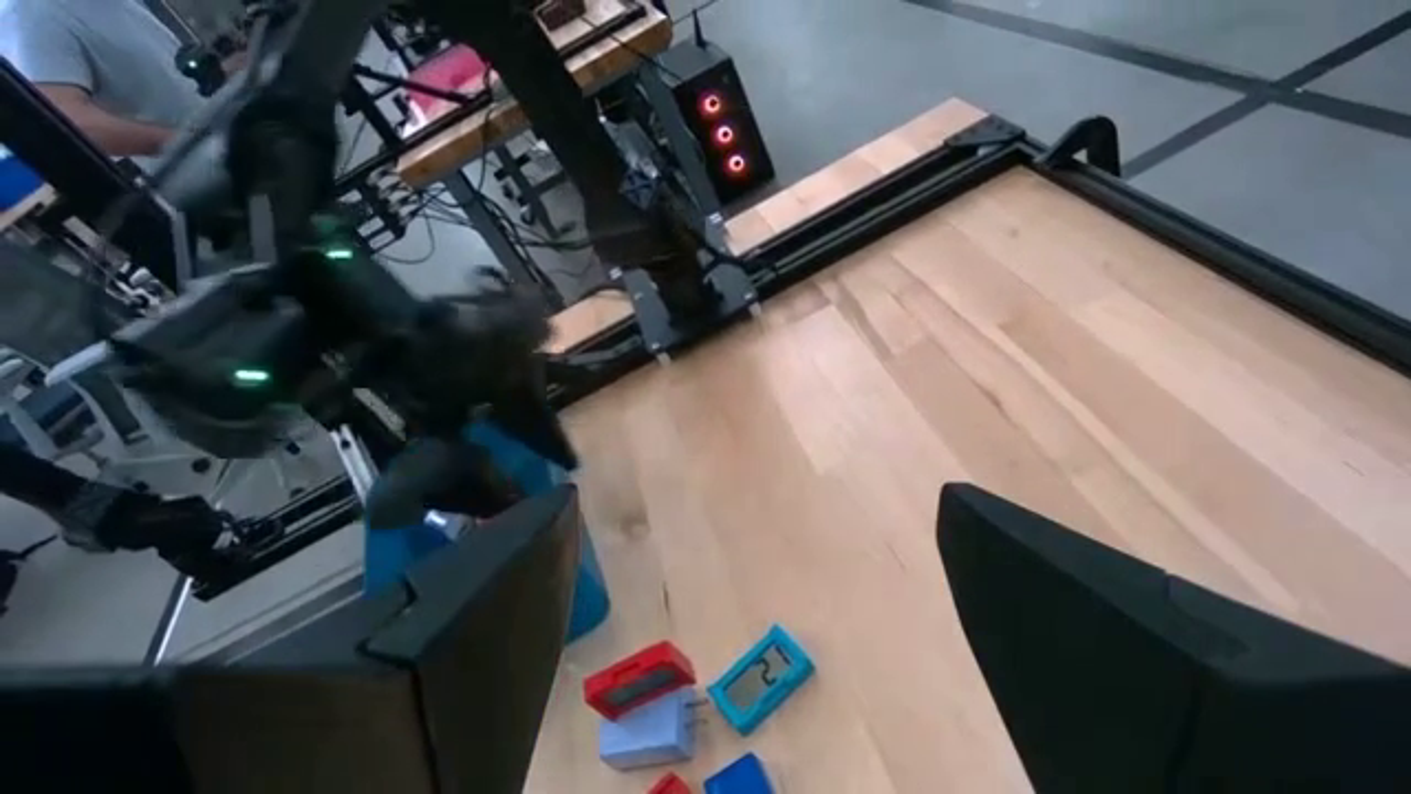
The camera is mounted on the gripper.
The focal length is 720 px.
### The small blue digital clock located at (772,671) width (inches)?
1.4in.

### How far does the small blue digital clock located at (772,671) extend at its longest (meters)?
0.063m.

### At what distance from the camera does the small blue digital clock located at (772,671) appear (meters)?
0.457m.

